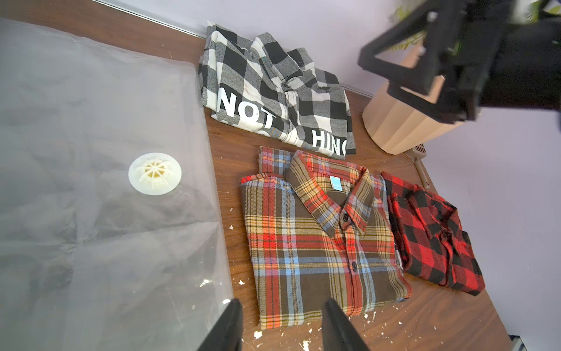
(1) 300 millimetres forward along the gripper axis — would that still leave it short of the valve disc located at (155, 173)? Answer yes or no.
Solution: No.
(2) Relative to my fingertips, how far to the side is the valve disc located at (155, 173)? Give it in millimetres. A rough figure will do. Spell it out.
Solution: One hundred fifty-one millimetres left.
